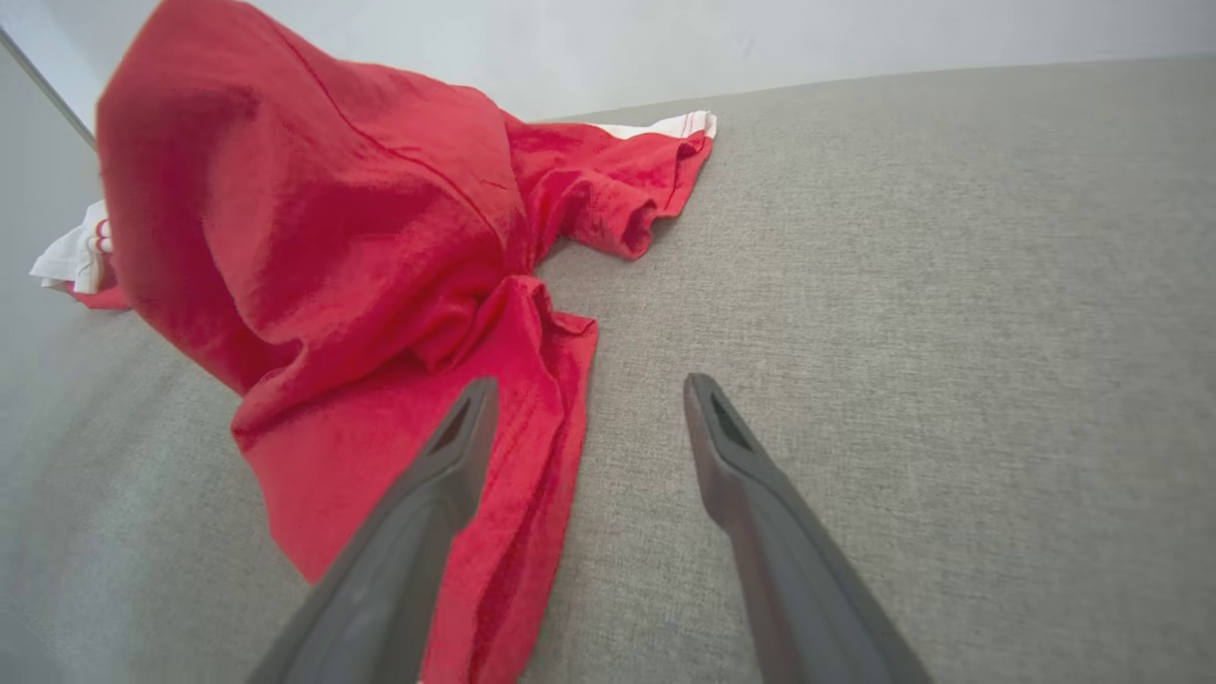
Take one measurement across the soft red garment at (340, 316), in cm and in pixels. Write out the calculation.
Actual size ≈ 15.6 cm
Endpoints: (113, 235), (584, 404)
Size in pixels = √((584 - 113)² + (404 - 235)²) = 500 px
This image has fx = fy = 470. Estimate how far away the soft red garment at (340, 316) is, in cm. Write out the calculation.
Distance = focal length × actual size / size in pixels = 470 × 15.6 / 500 = 14.7 cm
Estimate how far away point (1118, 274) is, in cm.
14.6
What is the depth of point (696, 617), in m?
0.119
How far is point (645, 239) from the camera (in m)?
0.207
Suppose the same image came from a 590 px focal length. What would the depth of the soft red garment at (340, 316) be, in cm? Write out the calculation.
Distance = focal length × actual size / size in pixels = 590 × 15.6 / 500 = 18.4 cm
